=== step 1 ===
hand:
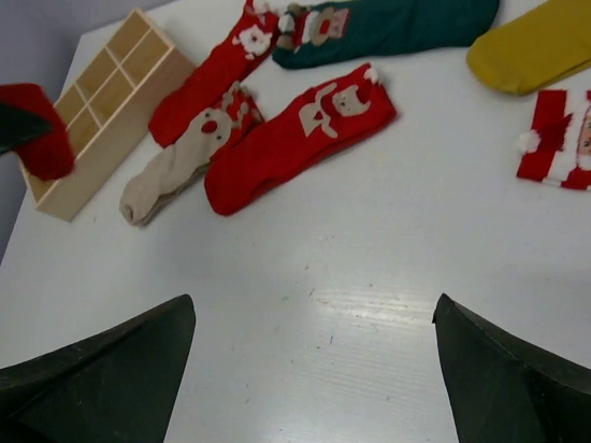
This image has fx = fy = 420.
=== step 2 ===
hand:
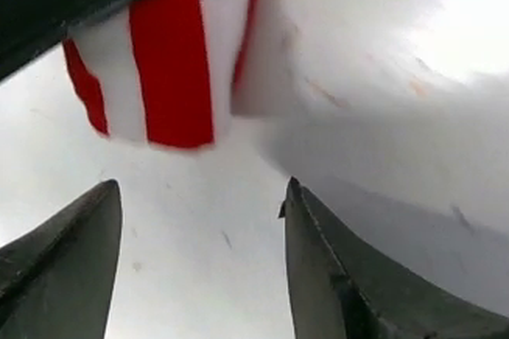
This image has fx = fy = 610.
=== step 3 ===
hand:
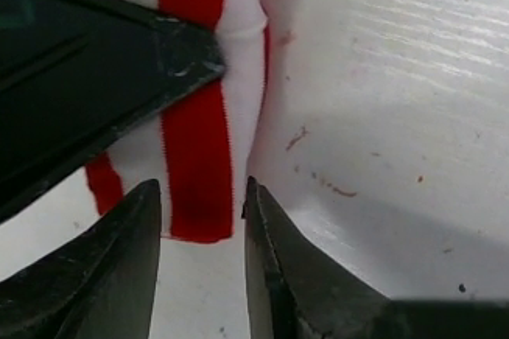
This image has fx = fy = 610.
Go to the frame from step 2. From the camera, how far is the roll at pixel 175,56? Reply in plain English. The estimated depth of the roll at pixel 175,56 from the camera is 0.142 m.
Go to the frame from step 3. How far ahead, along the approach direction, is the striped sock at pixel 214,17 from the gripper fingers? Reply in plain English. The approach depth from the fingertips to the striped sock at pixel 214,17 is about 0.032 m.
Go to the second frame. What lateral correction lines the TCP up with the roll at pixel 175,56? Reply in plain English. In the left-right direction, the roll at pixel 175,56 is displaced from the claw by 0.006 m to the left.
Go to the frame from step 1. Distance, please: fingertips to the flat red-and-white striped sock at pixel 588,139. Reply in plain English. From the end effector fingertips to the flat red-and-white striped sock at pixel 588,139 it is 0.305 m.
